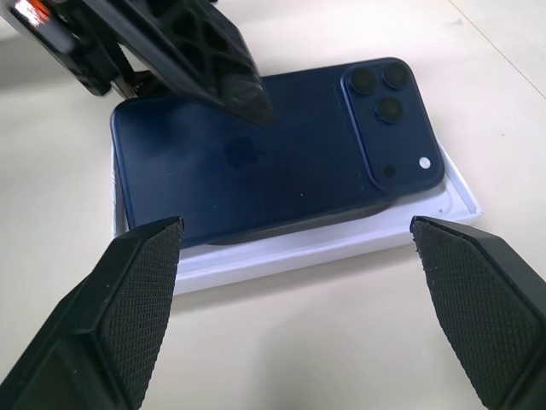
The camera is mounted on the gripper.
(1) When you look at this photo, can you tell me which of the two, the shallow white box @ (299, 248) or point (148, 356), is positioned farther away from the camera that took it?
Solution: shallow white box @ (299, 248)
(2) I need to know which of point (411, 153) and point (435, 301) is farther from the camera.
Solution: point (411, 153)
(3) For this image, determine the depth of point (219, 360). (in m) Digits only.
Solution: 0.142
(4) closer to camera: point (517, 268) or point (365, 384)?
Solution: point (517, 268)
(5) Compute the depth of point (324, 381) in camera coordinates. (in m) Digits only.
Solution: 0.140
